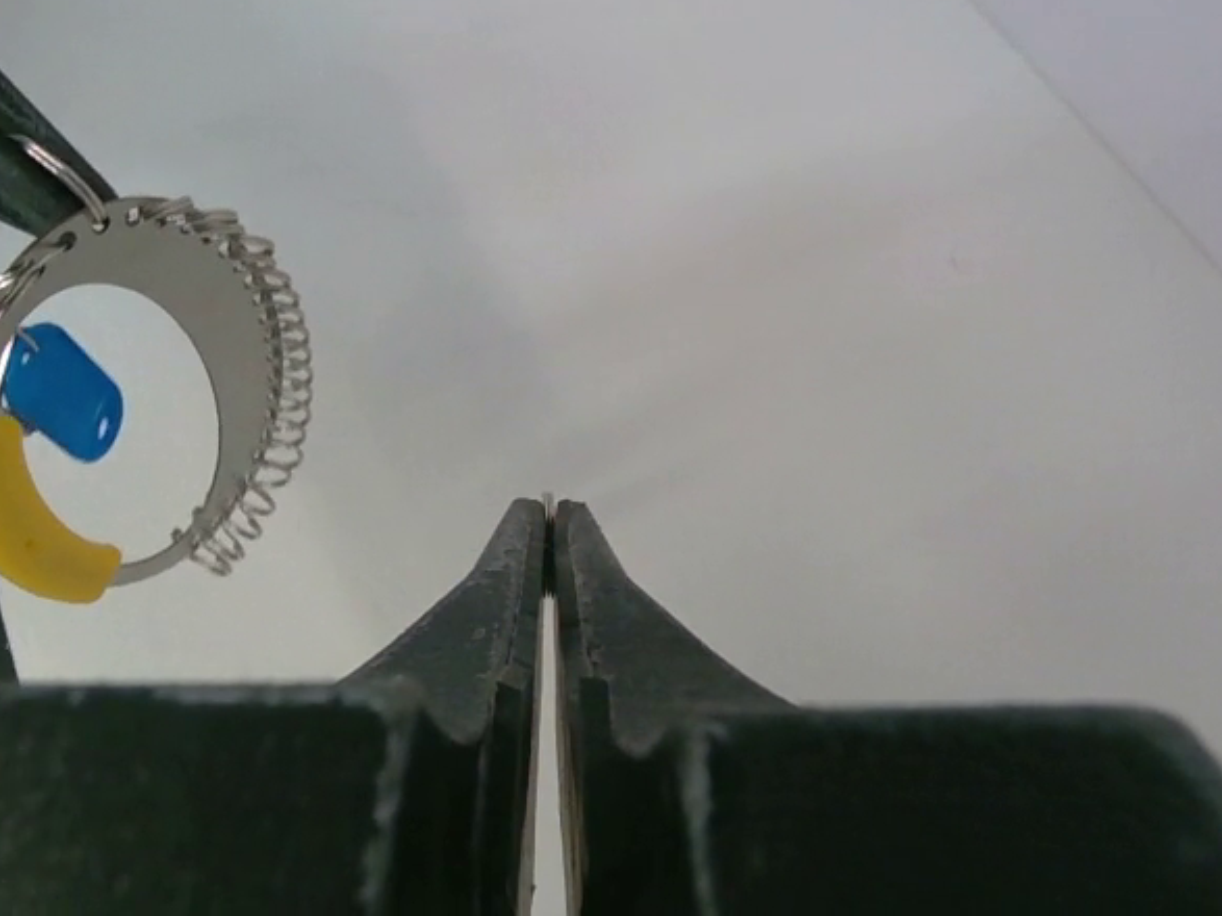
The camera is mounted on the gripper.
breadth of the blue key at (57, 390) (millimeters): 19
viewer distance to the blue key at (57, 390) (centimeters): 18.8
